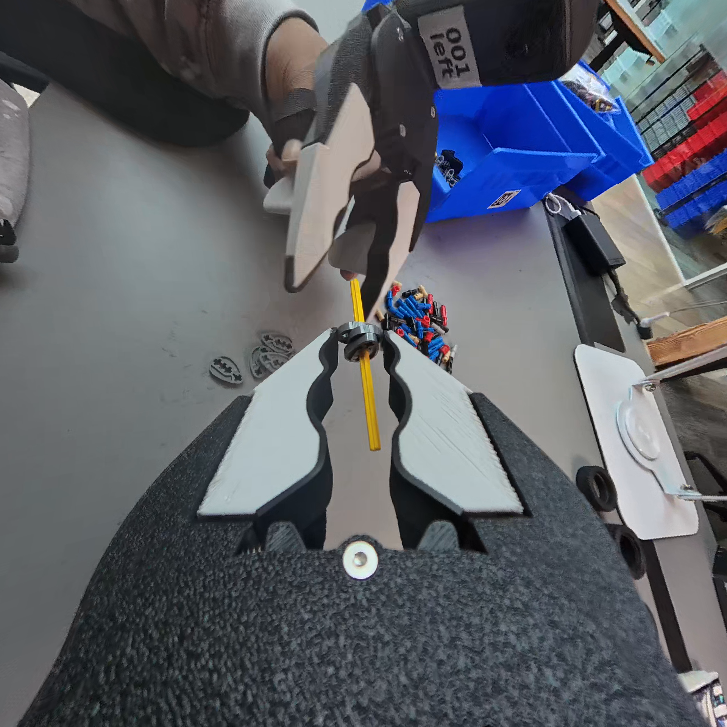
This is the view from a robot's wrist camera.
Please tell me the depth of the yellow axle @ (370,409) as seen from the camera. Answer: 13.2 centimeters
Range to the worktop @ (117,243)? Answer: 19.9 centimeters
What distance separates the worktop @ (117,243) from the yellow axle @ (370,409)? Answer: 20.1 centimeters
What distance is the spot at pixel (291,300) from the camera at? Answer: 24.1 centimeters
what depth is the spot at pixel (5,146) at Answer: 17.8 centimeters
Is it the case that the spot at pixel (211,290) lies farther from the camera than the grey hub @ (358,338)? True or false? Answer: True
